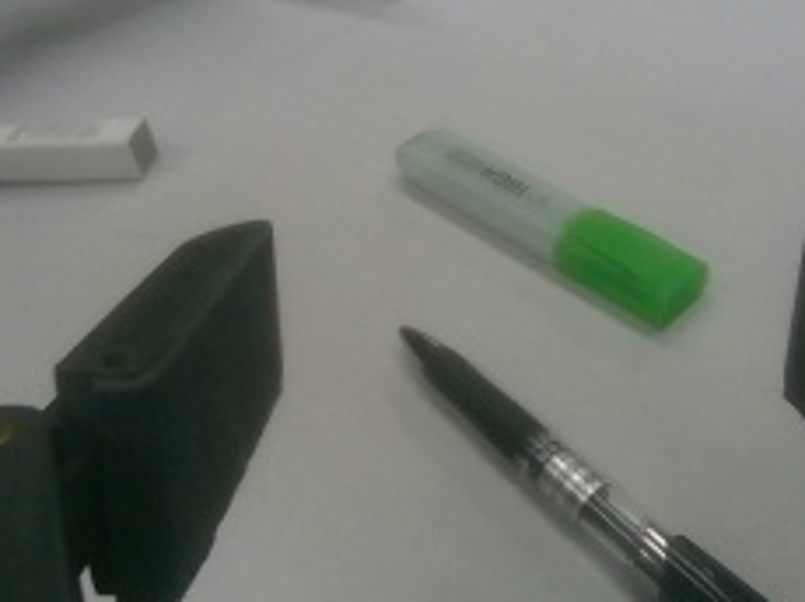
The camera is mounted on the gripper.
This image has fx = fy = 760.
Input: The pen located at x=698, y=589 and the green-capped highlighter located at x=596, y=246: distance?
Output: approx. 10.0 cm
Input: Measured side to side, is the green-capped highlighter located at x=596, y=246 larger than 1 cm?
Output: yes
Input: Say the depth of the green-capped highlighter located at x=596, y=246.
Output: approx. 22.5 cm
